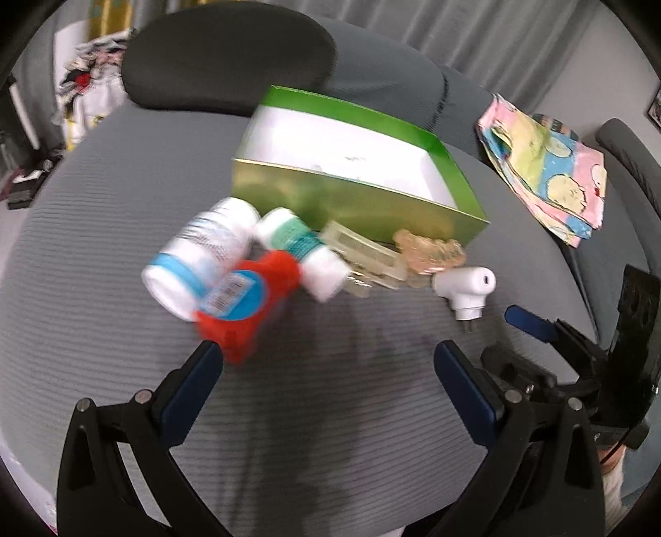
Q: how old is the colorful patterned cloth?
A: Can't tell its age from a photo.
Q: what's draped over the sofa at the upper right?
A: a colorful patterned cloth
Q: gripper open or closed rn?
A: open
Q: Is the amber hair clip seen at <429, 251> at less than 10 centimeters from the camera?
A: no
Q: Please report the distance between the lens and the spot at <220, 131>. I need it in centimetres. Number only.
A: 29.9
